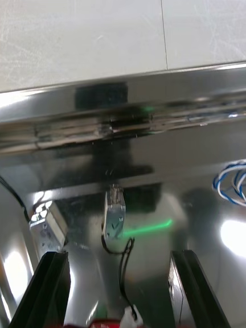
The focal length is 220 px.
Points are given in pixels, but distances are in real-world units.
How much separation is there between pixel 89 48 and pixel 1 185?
0.283ft

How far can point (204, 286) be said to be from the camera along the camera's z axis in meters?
0.08

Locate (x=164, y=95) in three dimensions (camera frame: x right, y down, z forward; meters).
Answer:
(0.017, -0.028, 0.090)

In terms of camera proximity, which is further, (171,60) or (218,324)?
(171,60)

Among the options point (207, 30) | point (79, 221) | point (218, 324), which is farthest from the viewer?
point (79, 221)

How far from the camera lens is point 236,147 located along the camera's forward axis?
0.13 m

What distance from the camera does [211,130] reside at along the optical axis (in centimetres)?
12.5

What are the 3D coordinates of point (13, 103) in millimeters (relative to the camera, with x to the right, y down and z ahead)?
(-42, -23, 84)

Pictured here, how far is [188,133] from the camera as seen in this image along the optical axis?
0.407ft

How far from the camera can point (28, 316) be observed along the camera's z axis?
71mm

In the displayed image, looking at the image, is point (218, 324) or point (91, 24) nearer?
point (218, 324)

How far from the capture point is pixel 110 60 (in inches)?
4.36

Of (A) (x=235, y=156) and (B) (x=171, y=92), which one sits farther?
(A) (x=235, y=156)

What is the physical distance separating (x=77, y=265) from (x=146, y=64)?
0.406 ft

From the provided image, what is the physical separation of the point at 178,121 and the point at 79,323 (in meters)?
0.15

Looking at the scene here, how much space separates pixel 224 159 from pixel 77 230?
9.6 centimetres

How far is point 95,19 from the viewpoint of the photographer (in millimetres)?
105

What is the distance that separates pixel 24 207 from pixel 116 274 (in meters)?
0.07

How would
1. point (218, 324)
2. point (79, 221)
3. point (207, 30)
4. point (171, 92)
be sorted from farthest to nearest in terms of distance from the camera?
point (79, 221) → point (207, 30) → point (171, 92) → point (218, 324)

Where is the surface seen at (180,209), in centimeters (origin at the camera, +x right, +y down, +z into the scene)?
(3.5, 2.8, 13.7)

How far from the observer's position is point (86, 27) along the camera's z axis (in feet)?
0.35

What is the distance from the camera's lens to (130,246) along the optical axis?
140mm
